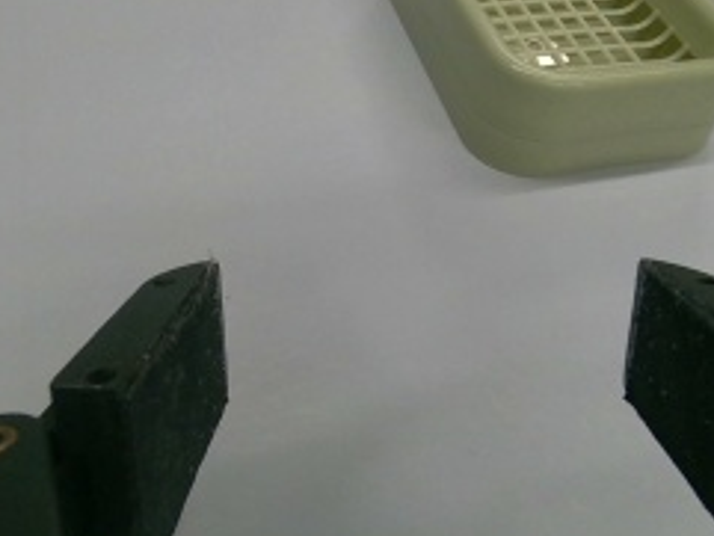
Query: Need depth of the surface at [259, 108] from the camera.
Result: around 20.3 cm
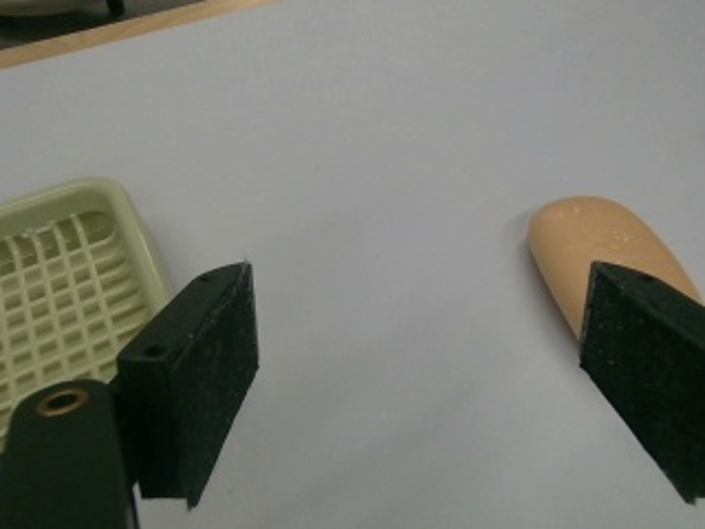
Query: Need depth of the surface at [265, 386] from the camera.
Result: around 18.6 cm
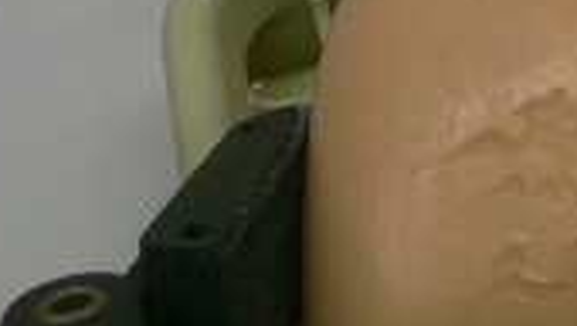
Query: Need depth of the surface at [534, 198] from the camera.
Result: around 7.3 cm
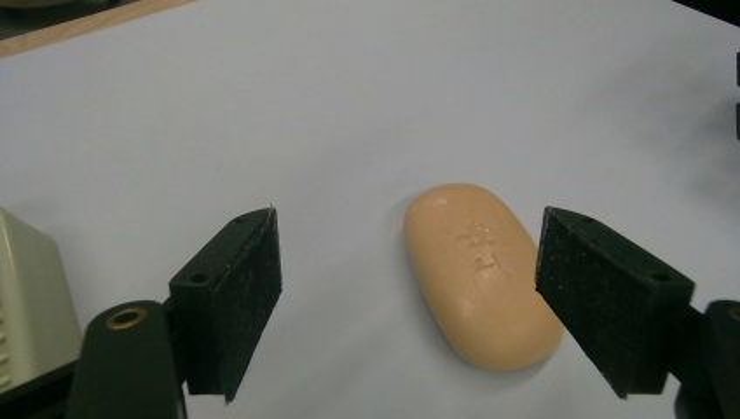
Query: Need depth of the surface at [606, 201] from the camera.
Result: around 21.3 cm
